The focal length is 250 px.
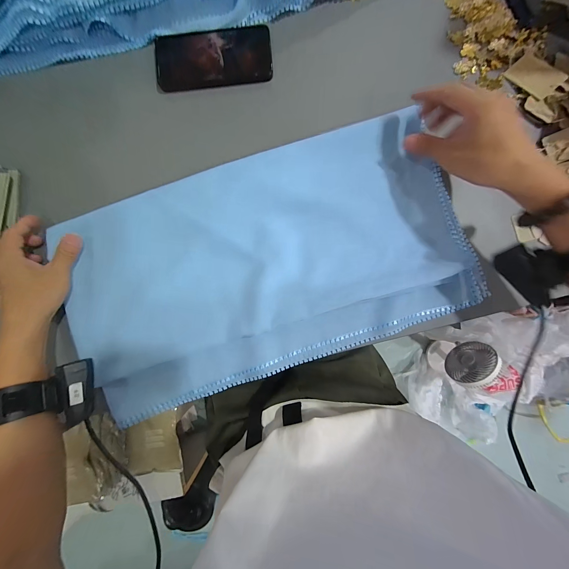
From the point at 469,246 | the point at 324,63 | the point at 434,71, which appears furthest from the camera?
the point at 324,63

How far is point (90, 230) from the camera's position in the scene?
0.342 meters

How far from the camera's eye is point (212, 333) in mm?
342

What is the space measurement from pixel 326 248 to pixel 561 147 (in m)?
0.339

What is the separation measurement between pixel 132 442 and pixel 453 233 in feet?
3.000

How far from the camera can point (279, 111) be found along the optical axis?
473mm

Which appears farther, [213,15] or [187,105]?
[187,105]

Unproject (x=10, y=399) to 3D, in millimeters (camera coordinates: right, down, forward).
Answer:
(-284, 120, 256)

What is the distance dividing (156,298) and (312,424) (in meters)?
0.287

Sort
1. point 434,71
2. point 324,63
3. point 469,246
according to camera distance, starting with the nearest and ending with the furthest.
1. point 469,246
2. point 434,71
3. point 324,63

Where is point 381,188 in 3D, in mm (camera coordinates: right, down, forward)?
(133, -132, 339)

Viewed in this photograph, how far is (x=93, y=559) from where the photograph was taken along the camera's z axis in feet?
3.307

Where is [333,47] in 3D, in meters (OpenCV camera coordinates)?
(0.082, -0.394, 0.411)

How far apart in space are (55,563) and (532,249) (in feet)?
1.902

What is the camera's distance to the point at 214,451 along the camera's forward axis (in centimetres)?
45.2

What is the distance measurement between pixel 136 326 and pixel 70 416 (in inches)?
4.77

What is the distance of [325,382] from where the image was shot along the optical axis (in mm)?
426

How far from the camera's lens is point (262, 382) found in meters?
0.480

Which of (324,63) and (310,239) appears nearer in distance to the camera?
(310,239)

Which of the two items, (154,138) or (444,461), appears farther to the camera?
(154,138)

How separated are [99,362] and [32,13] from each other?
18.32 inches

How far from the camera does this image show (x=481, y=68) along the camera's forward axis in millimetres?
350

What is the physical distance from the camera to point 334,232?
33.5 centimetres
